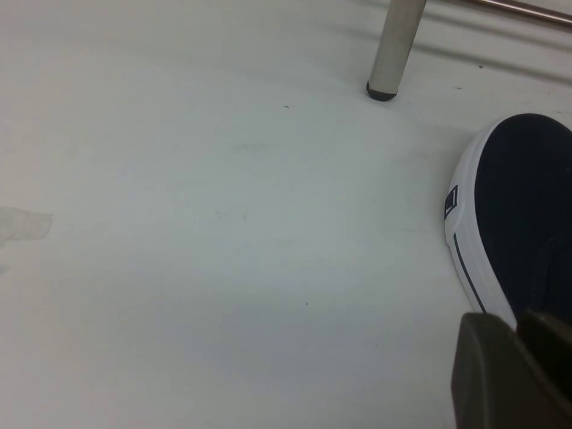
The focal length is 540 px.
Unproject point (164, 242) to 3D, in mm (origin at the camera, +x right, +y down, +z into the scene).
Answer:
(-59, 14, 265)

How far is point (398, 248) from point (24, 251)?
0.183 m

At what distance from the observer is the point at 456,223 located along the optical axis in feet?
0.937

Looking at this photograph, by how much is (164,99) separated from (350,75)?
0.138m

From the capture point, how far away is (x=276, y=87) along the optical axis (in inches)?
14.58

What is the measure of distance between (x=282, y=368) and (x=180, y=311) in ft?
0.169

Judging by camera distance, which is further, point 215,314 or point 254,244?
point 254,244

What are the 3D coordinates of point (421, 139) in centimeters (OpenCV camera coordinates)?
(9.0, -5.0, 35.7)

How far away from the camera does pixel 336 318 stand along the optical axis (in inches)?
9.83

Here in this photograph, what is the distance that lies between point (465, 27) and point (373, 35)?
10.2cm

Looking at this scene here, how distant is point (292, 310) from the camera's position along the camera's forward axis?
249 mm

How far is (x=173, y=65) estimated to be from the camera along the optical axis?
0.368 meters

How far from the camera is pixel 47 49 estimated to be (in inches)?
14.10

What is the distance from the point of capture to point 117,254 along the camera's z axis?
0.257 meters

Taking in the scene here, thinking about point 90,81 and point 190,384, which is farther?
point 90,81

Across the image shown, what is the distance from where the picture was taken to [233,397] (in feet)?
0.713

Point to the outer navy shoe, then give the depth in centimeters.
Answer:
(559,226), 24.1 centimeters

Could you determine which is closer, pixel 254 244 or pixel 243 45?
pixel 254 244
